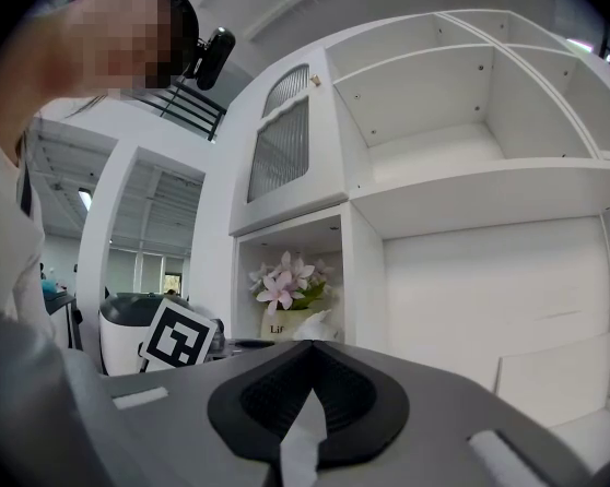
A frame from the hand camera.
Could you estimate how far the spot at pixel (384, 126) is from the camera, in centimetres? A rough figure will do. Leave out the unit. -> 40
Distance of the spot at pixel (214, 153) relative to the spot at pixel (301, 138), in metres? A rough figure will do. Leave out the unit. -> 1.80
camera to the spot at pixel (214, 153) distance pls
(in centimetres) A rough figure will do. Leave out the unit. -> 159
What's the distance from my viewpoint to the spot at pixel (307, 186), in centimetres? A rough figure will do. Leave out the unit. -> 26
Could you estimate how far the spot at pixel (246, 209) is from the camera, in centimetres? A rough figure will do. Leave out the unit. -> 35
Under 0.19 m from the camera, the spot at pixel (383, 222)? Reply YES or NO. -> NO
